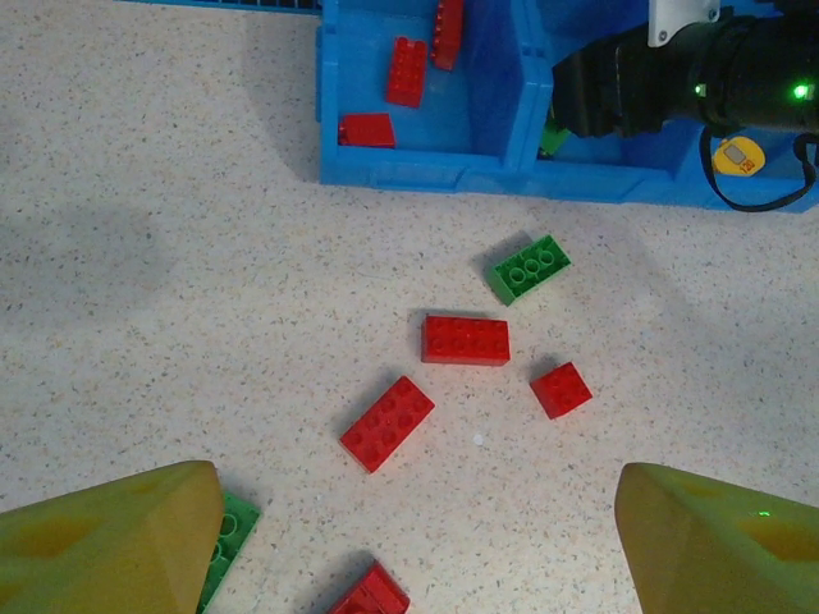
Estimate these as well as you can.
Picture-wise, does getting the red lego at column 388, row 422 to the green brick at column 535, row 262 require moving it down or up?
up
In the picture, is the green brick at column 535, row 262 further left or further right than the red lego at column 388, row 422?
right
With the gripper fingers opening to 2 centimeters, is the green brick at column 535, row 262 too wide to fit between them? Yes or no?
yes
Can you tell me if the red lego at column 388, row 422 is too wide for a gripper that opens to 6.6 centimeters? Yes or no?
no
